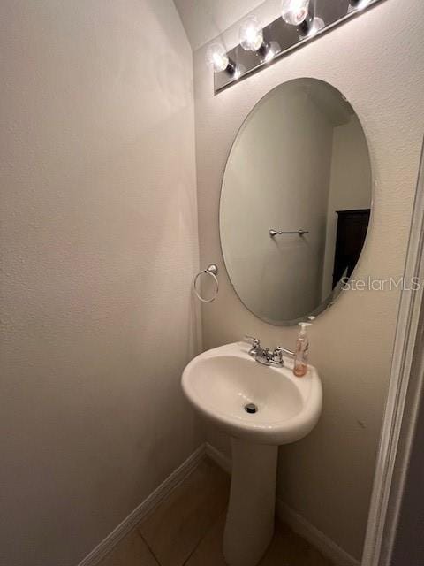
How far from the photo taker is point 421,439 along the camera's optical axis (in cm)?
30

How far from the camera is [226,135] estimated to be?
98 cm

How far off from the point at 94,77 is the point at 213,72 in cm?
50

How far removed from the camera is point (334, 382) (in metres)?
0.84

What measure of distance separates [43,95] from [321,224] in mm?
954

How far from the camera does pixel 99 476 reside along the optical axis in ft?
2.99

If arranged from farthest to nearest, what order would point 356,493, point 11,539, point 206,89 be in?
point 206,89, point 356,493, point 11,539

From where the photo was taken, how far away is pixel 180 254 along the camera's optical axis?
3.59ft

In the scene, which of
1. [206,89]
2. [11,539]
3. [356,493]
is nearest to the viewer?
[11,539]

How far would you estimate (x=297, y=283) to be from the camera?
3.01ft

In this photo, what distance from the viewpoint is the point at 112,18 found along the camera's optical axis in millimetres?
765

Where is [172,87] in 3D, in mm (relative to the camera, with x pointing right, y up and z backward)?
(-166, 828, -963)

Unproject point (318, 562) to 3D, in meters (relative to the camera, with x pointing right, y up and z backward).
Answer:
(0.43, -1.13, -0.92)

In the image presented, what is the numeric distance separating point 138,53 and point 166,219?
23.4 inches

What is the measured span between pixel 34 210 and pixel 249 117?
841mm

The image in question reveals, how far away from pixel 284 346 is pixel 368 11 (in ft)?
3.51

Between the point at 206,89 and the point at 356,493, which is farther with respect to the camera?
the point at 206,89

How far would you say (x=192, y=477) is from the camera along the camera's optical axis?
50.1 inches

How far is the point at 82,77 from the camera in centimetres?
71

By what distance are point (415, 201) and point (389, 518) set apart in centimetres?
47

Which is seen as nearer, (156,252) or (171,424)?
(156,252)

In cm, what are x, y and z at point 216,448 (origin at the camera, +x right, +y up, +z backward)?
(3, -97, -133)
